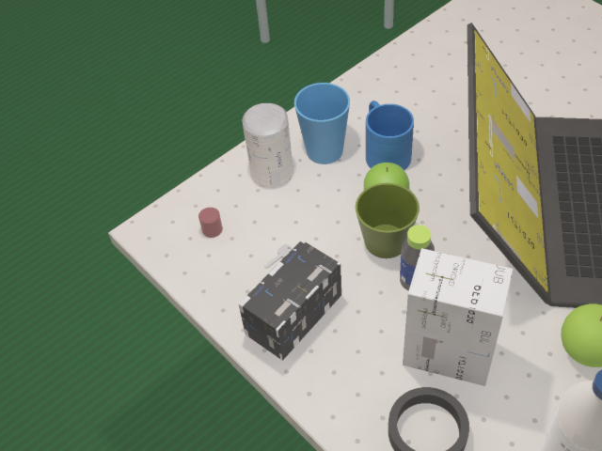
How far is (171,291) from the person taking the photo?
115.7 cm

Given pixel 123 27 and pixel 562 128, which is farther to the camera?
pixel 123 27

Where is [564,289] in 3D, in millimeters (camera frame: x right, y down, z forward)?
(354, 86, 1107)

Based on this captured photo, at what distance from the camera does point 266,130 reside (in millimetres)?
1170

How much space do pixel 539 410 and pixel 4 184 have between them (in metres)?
1.66

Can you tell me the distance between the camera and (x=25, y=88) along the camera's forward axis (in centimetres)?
244.9

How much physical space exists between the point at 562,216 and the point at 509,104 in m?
0.18

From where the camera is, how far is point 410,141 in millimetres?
1232

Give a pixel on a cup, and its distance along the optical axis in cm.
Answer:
[327, 132], 122.0 cm

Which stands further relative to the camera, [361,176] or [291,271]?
[361,176]

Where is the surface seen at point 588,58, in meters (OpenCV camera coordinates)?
(0.488, -0.284, 1.401)

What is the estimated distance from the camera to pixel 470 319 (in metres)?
0.93

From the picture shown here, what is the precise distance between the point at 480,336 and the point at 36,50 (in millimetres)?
2018

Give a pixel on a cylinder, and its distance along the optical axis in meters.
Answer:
(211, 222), 1.184 meters

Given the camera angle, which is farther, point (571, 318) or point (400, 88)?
point (400, 88)

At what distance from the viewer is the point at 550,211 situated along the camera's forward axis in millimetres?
1189

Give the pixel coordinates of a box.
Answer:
(291, 299)

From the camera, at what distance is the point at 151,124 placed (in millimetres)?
2325

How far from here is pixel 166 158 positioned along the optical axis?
2.24 meters

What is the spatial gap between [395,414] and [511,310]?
230 millimetres
